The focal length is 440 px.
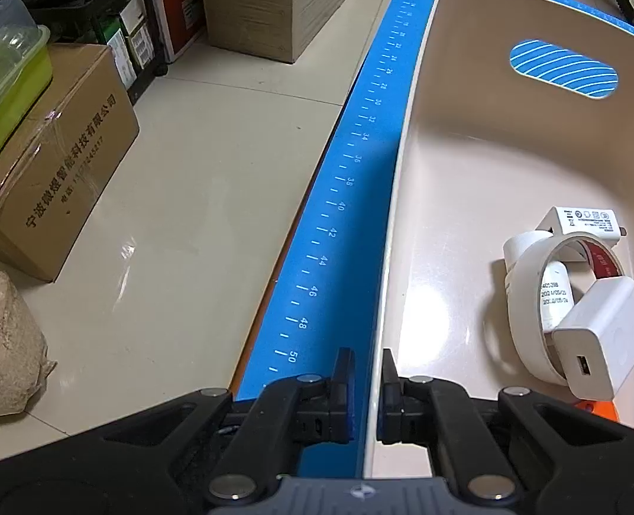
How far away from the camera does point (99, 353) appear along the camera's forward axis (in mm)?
683

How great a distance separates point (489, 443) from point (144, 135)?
38.17 inches

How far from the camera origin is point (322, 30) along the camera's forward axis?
1.06 metres

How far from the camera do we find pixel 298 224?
264mm

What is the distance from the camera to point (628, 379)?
21.8cm

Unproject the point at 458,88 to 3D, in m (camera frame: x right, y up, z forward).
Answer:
(0.093, 0.114, 0.270)

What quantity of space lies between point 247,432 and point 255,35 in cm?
104.4

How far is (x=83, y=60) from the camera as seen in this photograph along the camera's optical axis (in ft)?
2.21

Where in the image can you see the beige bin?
(411,116)

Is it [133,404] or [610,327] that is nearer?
[610,327]

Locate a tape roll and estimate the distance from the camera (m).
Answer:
(526, 311), 0.210 m

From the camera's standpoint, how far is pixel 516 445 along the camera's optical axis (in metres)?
0.07

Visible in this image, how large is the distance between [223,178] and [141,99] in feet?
1.11

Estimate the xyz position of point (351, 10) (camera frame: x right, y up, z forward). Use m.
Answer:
(0.083, 0.696, 1.103)

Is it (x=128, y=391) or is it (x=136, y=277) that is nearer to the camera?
(x=128, y=391)

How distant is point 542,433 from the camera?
0.215ft

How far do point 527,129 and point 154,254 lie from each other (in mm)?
668

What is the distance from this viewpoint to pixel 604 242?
8.39 inches

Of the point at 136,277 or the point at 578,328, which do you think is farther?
the point at 136,277
